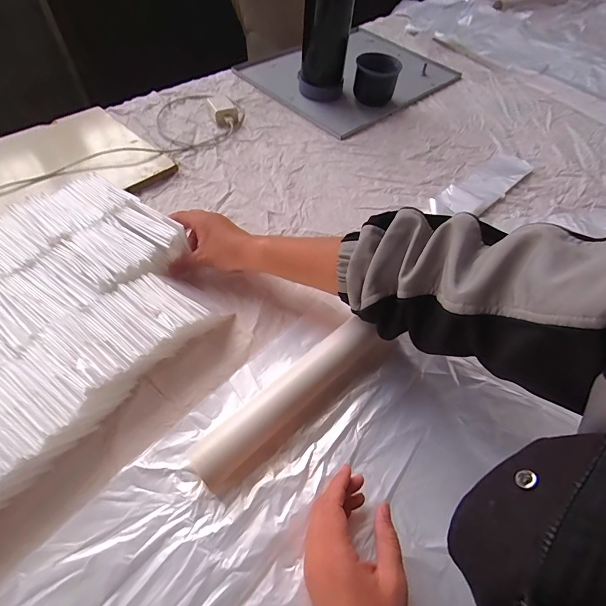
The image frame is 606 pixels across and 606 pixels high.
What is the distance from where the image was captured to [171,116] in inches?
25.94

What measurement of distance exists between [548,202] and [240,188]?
1.689ft

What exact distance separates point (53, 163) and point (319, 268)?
1.792 meters

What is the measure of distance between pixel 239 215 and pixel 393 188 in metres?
0.260

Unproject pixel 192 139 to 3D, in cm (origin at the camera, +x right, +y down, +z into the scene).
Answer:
(-19.5, -28.9, 62.3)

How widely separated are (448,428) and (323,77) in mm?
713

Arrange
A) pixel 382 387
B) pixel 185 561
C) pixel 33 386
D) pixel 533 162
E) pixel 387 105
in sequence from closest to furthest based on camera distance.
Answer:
1. pixel 185 561
2. pixel 33 386
3. pixel 382 387
4. pixel 533 162
5. pixel 387 105

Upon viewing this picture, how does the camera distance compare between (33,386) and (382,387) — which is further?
(382,387)

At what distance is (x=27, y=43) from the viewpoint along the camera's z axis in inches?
49.07

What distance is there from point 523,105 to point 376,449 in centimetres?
84.1

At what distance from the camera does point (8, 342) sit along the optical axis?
33.6 centimetres

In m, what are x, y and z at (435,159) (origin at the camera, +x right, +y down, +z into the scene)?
(0.246, -0.267, 0.655)

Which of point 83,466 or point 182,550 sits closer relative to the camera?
point 182,550

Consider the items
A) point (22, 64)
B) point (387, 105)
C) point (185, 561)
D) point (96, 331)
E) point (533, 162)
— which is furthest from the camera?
point (22, 64)

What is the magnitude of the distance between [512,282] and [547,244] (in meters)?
0.033

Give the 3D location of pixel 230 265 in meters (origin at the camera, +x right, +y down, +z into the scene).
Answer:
(-0.086, -0.044, 0.423)

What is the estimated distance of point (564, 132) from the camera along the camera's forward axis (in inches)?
28.34

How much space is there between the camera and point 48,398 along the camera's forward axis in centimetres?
31.2

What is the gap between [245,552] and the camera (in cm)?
29.1

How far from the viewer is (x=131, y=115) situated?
641 millimetres

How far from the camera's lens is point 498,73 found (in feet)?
2.819

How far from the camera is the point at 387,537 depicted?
0.266m

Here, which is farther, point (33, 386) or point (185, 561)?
point (33, 386)
